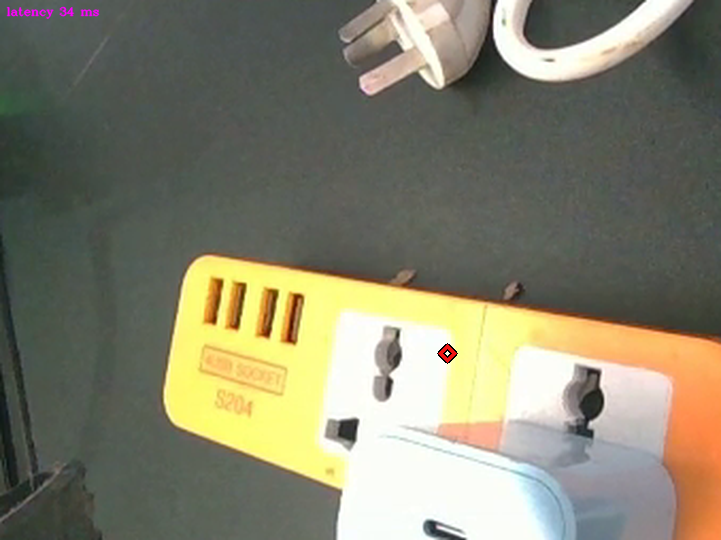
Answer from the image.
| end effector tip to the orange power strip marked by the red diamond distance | 8.5 centimetres |
